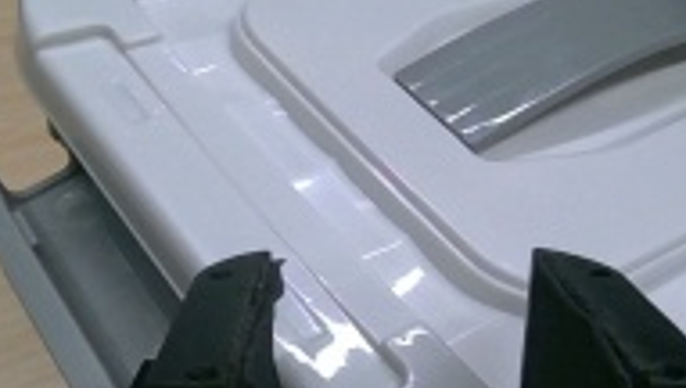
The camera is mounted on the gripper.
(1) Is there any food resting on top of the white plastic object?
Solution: No, there is no food on top of the white plastic object.
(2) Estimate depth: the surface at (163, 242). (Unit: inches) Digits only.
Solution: 4.9
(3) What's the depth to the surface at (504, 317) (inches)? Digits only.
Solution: 5.5
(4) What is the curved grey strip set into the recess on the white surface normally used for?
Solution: Lifting or carrying.
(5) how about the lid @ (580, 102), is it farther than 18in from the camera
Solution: no
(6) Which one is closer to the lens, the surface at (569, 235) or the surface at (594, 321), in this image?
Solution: surface at (594, 321)
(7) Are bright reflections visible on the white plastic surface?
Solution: Yes, bright reflections are visible on the white plastic.
